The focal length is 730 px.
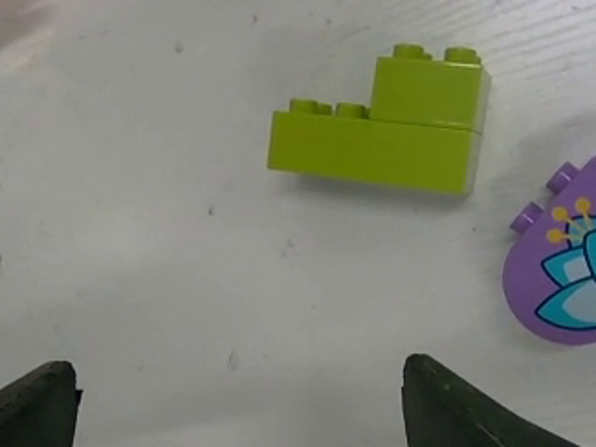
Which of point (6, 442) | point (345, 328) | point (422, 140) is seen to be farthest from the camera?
point (345, 328)

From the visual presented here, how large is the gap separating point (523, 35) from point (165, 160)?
138 millimetres

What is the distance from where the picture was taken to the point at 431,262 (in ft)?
0.839

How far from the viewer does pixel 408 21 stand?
0.253 metres

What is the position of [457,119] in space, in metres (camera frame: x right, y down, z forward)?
(0.047, -0.030, 0.220)

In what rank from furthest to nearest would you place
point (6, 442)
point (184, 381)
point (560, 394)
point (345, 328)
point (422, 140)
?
point (184, 381), point (345, 328), point (560, 394), point (422, 140), point (6, 442)

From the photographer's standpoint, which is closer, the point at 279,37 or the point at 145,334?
the point at 279,37

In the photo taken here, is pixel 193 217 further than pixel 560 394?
Yes

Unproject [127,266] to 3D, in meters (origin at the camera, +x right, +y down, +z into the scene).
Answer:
(-0.071, 0.018, 0.297)

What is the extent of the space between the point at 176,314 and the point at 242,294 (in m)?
0.031

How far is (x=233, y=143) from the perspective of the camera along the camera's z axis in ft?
0.911

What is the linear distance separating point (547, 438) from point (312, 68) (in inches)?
7.50

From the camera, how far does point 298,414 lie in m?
0.276

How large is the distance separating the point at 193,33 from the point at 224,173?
54mm

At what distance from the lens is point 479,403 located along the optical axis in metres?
0.111

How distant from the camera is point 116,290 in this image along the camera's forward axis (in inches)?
11.79

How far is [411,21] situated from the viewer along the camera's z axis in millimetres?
253

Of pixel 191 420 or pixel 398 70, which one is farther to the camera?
pixel 191 420

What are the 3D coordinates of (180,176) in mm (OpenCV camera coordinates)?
(-46, -18, 286)

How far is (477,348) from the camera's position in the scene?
252mm

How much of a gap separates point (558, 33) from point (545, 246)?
72 millimetres

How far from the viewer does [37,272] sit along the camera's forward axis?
1.024ft

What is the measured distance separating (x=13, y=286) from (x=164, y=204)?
0.086 m
